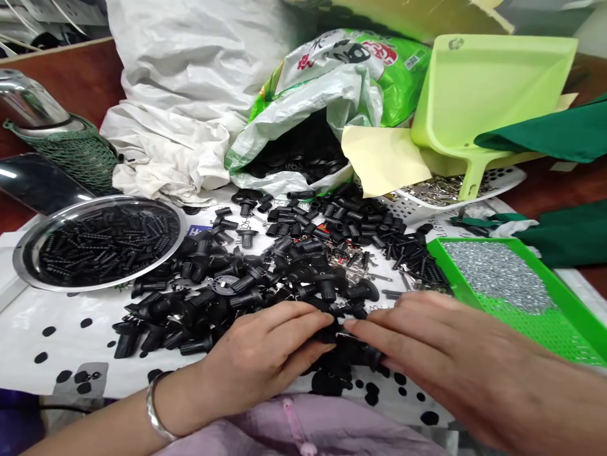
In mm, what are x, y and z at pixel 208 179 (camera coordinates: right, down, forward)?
(-173, -116, 332)

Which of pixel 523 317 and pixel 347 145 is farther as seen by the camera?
pixel 523 317

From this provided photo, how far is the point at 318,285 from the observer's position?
271mm

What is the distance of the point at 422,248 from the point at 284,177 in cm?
30.7

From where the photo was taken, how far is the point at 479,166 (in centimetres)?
39.9

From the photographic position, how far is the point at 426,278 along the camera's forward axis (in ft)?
1.123

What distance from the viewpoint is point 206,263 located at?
25.3cm

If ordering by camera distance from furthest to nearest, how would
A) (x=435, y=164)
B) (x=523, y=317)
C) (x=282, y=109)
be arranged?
(x=435, y=164) → (x=523, y=317) → (x=282, y=109)

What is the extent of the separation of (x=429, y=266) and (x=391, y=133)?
12.40 inches

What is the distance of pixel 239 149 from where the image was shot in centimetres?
32.5

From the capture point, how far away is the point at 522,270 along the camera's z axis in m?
0.353

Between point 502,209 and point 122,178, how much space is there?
0.731 m

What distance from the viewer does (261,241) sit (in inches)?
13.50

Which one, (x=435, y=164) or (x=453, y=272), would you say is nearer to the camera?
(x=453, y=272)

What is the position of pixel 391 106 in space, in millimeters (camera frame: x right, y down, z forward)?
(144, -272, 352)

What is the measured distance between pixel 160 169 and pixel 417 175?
18.82 inches

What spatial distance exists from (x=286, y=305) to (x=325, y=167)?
0.337 m

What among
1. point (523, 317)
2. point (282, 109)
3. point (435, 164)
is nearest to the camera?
point (282, 109)

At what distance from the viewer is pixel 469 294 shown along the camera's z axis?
12.30 inches

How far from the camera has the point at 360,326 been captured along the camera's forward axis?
15.4 centimetres

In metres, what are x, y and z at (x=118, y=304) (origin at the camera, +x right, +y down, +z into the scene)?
(-0.254, 0.139, 0.238)

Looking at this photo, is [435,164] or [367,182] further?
[435,164]

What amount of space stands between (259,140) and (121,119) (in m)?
0.311
